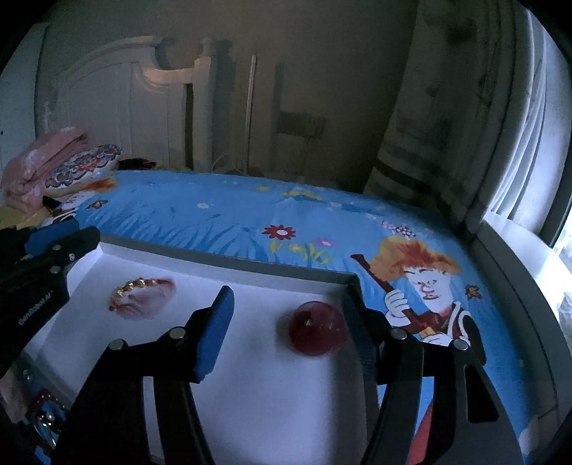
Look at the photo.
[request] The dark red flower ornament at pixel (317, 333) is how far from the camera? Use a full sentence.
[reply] Along the camera's viewing axis, the dark red flower ornament at pixel (317, 333) is 0.146 m out.
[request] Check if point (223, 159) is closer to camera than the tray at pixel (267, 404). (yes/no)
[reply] no
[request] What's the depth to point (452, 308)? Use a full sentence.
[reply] The camera sees point (452, 308) at a depth of 0.202 m.
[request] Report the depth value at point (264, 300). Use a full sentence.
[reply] Point (264, 300) has a depth from the camera of 0.189 m.
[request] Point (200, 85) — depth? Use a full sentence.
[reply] Seen from the camera, point (200, 85) lies at a depth of 0.637 m.
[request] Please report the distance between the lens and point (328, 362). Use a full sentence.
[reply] Point (328, 362) sits 0.148 m from the camera.
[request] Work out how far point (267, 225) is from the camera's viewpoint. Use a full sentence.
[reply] The z-distance from the camera to point (267, 225) is 0.294 m.
